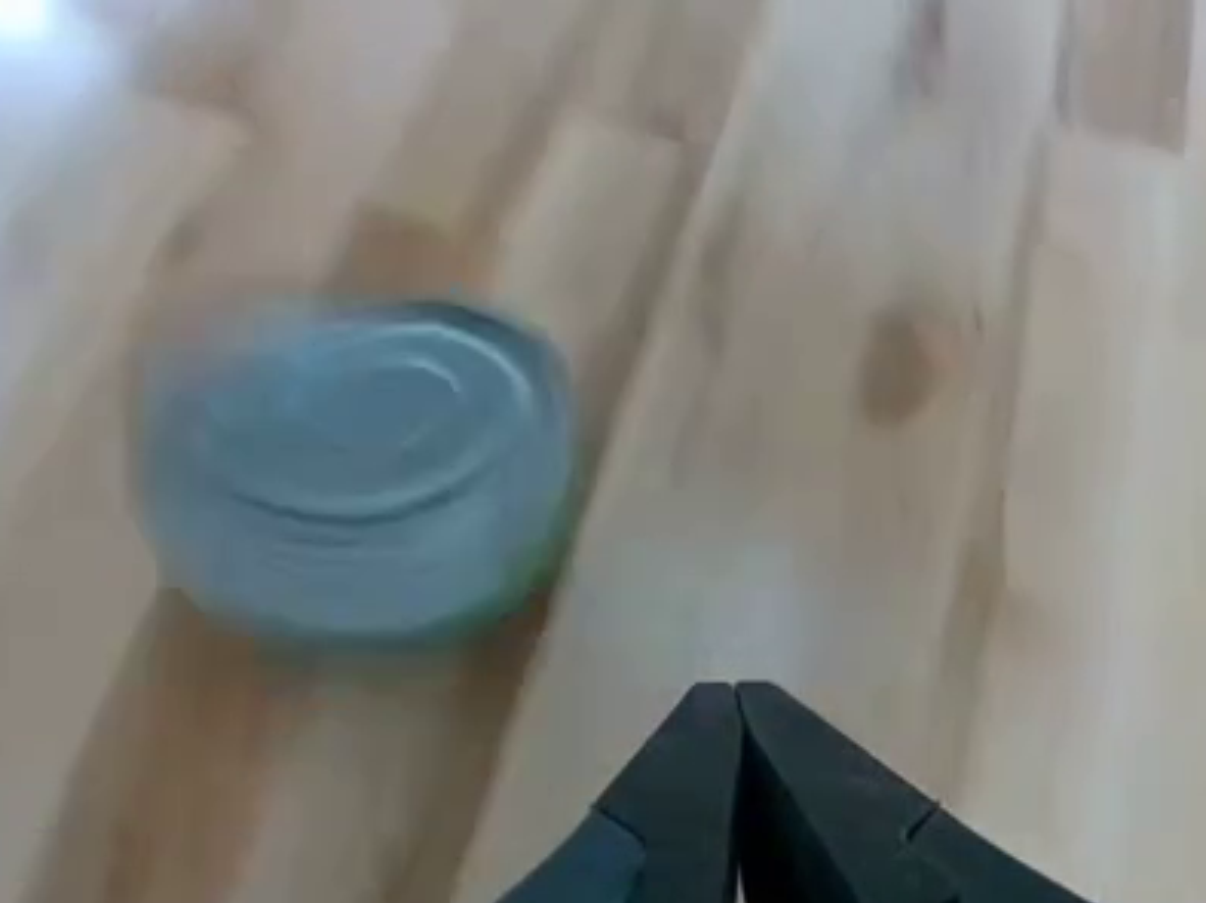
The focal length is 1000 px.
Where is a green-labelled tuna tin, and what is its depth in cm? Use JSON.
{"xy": [356, 448], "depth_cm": 22.0}
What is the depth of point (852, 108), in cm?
29.1
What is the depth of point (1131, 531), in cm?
24.1
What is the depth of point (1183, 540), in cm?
24.1
